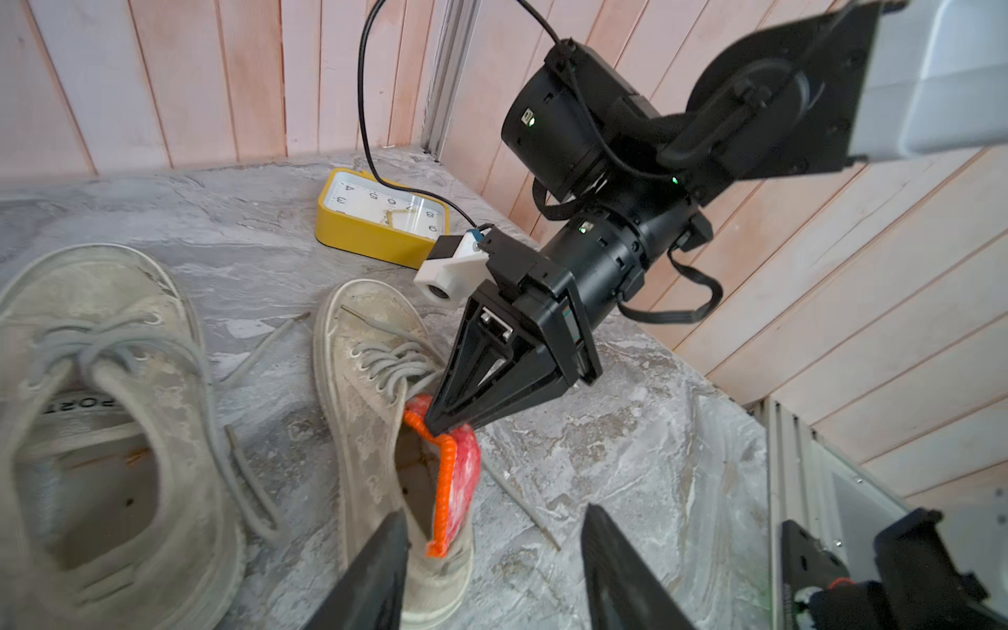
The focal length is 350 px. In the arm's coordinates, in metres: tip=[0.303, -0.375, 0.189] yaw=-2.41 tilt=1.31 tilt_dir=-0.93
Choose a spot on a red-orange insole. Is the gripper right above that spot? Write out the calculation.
Red-orange insole: pixel (460, 469)
Going straight down, the gripper lands: below the image
Offset right in the image: about 0.011 m
Offset up in the image: about 0.054 m
Image right, in the arm's axes = (cos(yaw), sin(yaw)) = (cos(-2.41), sin(-2.41)) = (-0.744, -0.668)
Image up, in the arm's axes = (-sin(yaw), cos(yaw)) = (0.668, -0.744)
Move = offset right * image right + offset up * image up = 0.011 * (-0.744, -0.668) + 0.054 * (0.668, -0.744) = (0.028, -0.048) m
New position = tip + move = (0.303, -0.375) + (0.028, -0.048) = (0.331, -0.423) m
Length of the move = sqrt(0.028^2 + (-0.048)^2) = 0.056 m
Lined up (within 0.02 m)? 0.056 >= 0.02, so no
